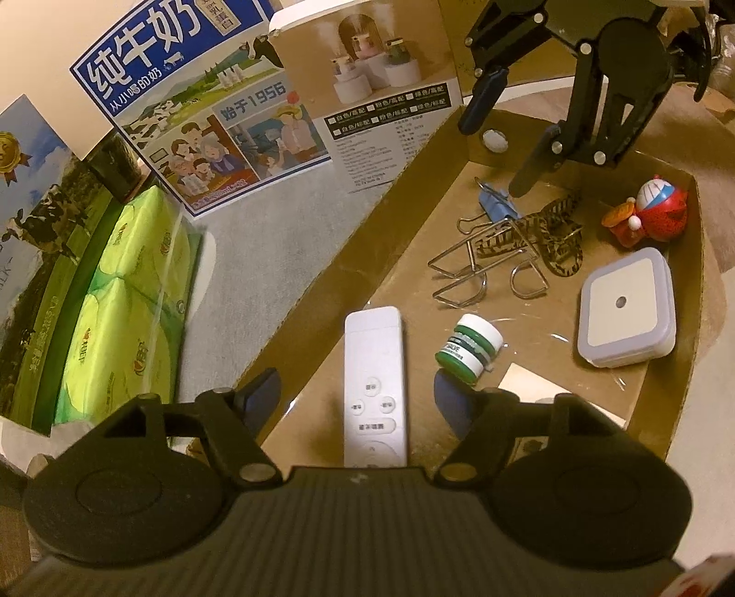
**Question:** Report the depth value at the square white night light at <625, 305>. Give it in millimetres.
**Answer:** 152 mm from the camera.

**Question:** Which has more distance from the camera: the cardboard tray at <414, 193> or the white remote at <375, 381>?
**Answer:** The cardboard tray is the farther one.

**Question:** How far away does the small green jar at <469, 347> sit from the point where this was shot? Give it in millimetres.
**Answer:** About 188 mm.

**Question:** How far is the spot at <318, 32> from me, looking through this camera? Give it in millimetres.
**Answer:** It's 201 mm away.

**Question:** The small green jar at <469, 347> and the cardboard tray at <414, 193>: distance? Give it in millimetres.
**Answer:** My estimate is 127 mm.

